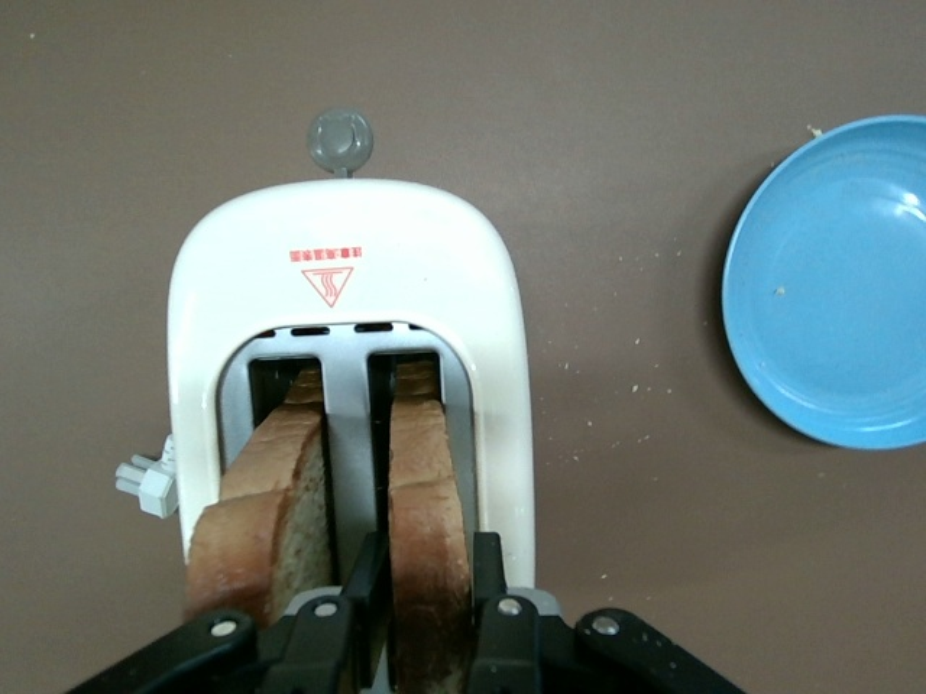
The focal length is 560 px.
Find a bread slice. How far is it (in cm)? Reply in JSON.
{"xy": [431, 599], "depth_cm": 12.5}
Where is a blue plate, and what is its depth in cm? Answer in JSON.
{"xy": [825, 273], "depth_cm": 34.8}
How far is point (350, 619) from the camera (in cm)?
11.6
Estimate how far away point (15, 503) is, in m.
0.355
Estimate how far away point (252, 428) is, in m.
0.196
